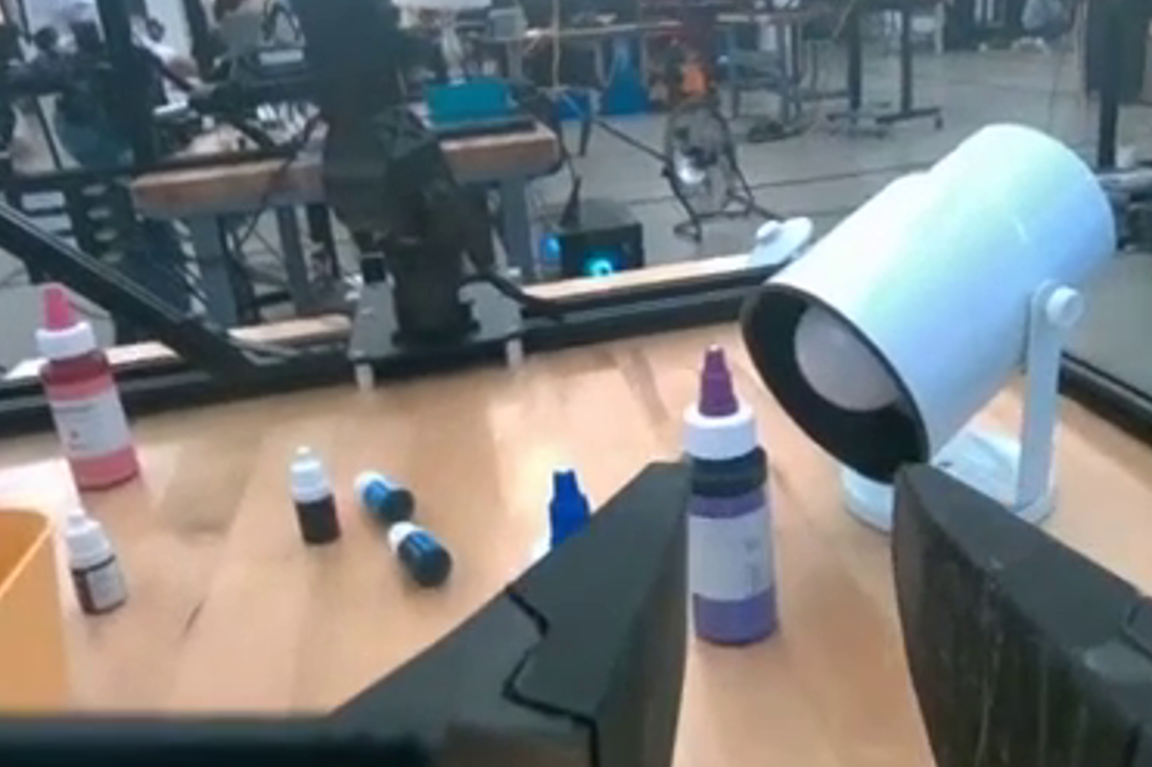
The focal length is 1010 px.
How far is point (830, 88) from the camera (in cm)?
420.8
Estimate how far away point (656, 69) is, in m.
4.027
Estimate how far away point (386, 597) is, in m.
0.446
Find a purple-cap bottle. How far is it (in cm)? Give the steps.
Position in the image: (731, 557)
Edge pixels: (715, 348), (736, 643)
Apparent size = √((736 − 715)² + (643 − 348)²) = 296 px
True size ≈ 11.6 cm
Depth = focal length × true size ÷ apparent size = 1010 × 11.6 ÷ 296 = 39.6 cm
